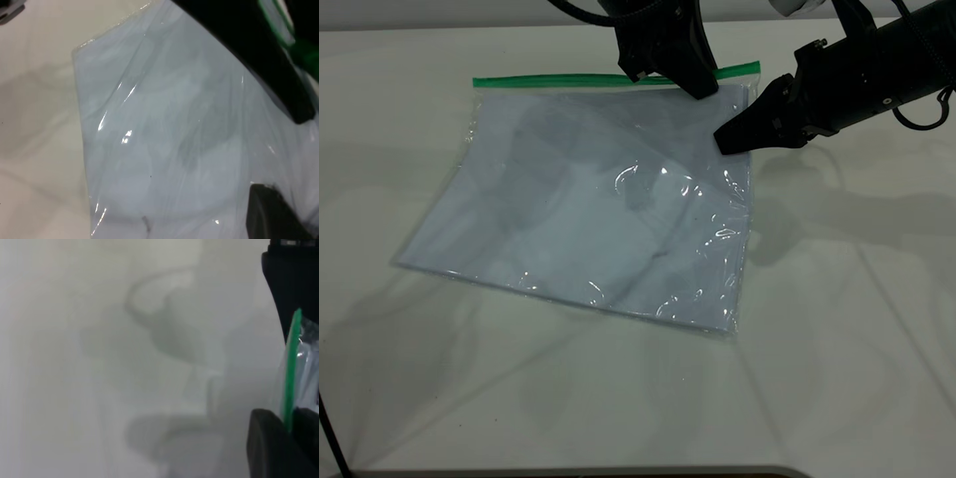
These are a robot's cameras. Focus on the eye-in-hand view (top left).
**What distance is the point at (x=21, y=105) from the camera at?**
Roughly 37.7 cm

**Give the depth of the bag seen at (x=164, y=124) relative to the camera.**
Roughly 26.9 cm

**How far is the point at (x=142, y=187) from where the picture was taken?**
Roughly 25.3 cm

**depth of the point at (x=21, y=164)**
Roughly 33.1 cm

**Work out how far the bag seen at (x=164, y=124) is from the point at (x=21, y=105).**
Roughly 20.6 cm

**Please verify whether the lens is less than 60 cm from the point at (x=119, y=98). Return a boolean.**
True

